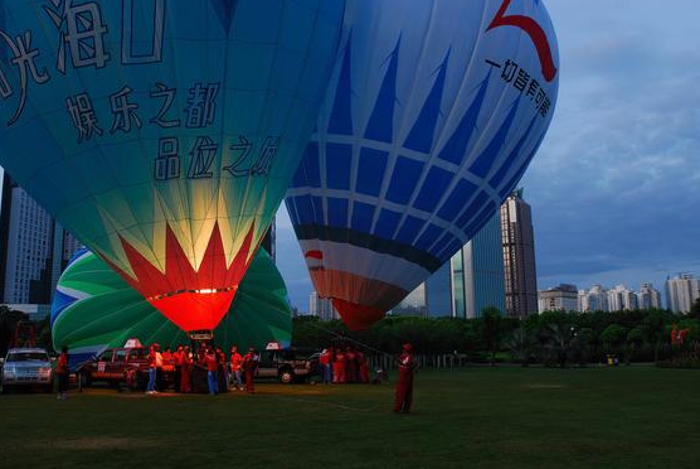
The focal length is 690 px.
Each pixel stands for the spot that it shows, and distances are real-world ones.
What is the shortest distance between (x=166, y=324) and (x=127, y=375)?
8.34 meters

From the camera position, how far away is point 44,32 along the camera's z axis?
16.2m

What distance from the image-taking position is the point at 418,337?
69085mm

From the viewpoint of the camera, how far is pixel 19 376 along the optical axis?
19.7 m

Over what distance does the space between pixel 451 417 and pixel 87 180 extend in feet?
36.1

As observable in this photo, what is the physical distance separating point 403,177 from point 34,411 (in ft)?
45.5

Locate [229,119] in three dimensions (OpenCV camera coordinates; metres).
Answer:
(-3.05, -2.92, 17.53)

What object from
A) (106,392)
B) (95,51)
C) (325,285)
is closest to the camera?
(95,51)

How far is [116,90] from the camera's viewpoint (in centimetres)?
1652

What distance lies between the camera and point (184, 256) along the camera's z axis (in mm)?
17961

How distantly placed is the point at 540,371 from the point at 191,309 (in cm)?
2685

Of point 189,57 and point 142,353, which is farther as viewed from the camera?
point 142,353

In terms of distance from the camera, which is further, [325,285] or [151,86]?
[325,285]

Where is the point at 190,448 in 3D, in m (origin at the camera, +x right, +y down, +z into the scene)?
(-2.04, 2.73, 8.82)

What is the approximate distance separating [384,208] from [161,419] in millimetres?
13107

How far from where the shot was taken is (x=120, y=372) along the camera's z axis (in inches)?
869

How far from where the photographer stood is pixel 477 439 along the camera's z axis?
9.64m

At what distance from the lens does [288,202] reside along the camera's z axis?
26.5 metres

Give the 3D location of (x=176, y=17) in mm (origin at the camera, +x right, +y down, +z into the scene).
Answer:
(-4092, -5133, 16329)

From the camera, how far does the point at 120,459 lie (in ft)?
26.3

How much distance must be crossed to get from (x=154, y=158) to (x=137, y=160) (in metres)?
0.41

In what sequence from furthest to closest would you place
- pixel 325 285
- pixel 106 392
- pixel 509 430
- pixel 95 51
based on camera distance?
pixel 325 285 → pixel 106 392 → pixel 95 51 → pixel 509 430
